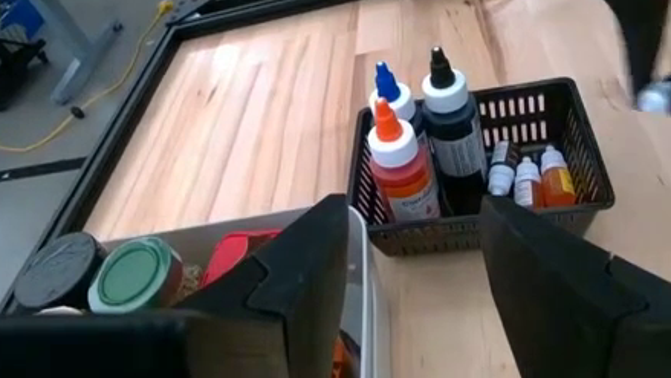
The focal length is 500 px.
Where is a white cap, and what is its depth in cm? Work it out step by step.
Pixel: (445, 100)
Edges: (423, 97), (467, 87)
Size in the image = sqrt((467 - 423)^2 + (97 - 87)^2) = 45 px
Actual size ≈ 2.7 cm
Depth = focal length * actual size / size in the image = 500 * 2.7 / 45 = 30.0 cm
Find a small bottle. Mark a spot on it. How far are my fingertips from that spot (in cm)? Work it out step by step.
Where the fingertips would meet: at (418, 221), depth ≈ 11.0 cm
Small bottle: at (401, 166), depth ≈ 28.6 cm
Ahead = object depth - fingertip depth = 28.6 - 11.0 = 17.6 cm
Right of the fingertips ≈ 0.6 cm
Down from the fingertips ≈ -0.1 cm
Total distance = sqrt(ahead^2 + right^2 + down^2) = sqrt(17.6^2 + 0.6^2 + (-0.1)^2) = 17.6 cm
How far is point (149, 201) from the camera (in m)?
0.448
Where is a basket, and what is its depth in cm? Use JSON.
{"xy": [532, 114], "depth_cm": 35.5}
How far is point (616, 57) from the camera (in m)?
0.422
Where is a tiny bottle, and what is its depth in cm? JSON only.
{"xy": [529, 178], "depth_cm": 33.4}
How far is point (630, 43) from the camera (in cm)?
28.7
